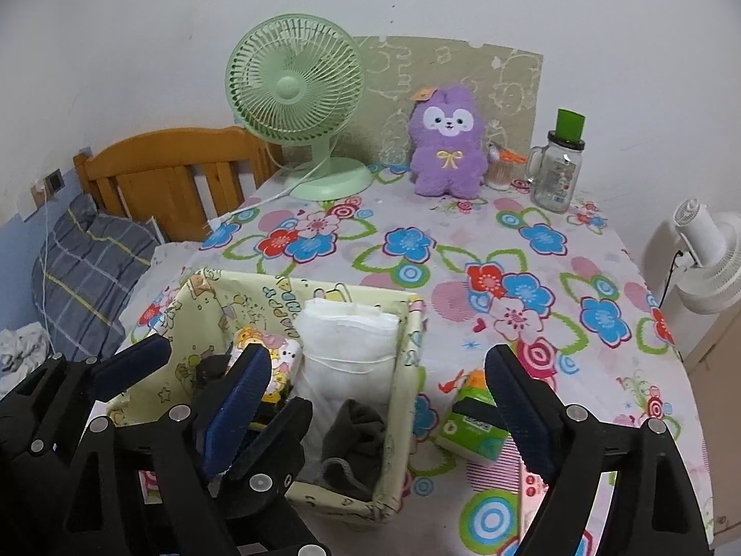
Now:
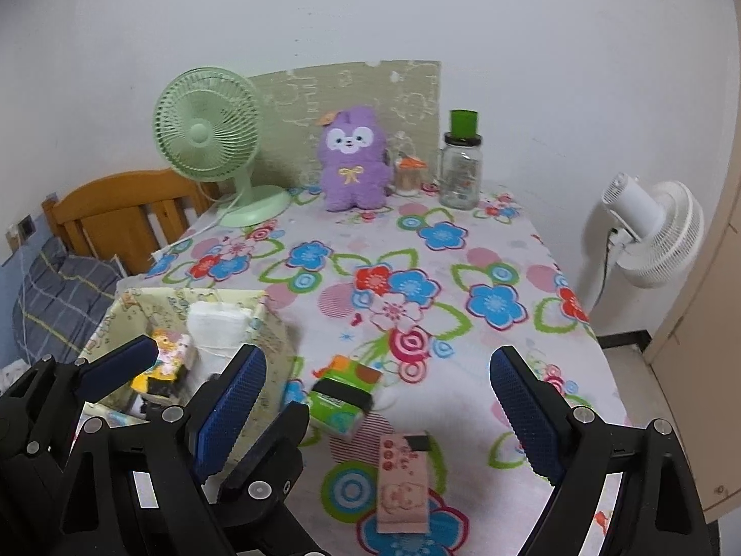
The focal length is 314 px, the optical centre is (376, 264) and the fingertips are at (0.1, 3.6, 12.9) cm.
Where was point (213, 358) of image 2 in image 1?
[328, 372]
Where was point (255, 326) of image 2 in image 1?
[417, 341]
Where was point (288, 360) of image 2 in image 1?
[416, 373]
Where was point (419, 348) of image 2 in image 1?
[546, 362]
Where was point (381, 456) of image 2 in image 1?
[524, 481]
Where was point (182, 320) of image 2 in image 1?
[280, 317]
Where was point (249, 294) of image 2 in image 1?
[392, 296]
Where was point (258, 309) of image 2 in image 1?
[414, 319]
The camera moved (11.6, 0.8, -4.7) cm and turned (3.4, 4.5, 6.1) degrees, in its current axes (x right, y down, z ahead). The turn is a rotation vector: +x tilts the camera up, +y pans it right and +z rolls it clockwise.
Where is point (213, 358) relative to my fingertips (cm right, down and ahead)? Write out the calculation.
Same point in image 1: (328, 372)
Lens distortion: too large to triangulate
Depth ≈ 26.5 cm
Right of the camera ≈ -15.9 cm
Down from the camera ≈ 9.1 cm
From the fingertips = (right, down, depth) - fingertips = (-15.9, 9.1, 26.5) - (0.1, 3.6, 12.9) = (-16.0, 5.5, 13.6) cm
If I closed now, would that point be between the fingertips? no
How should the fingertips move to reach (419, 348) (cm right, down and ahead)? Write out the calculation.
Same point in image 1: (546, 362)
Lens distortion: too large to triangulate
Depth ≈ 33.1 cm
Right of the camera ≈ 4.6 cm
Down from the camera ≈ 9.1 cm
From the fingertips = (right, down, depth) - fingertips = (4.6, 9.1, 33.1) - (0.1, 3.6, 12.9) = (4.5, 5.5, 20.2) cm
If I closed now, would that point be between the fingertips? no
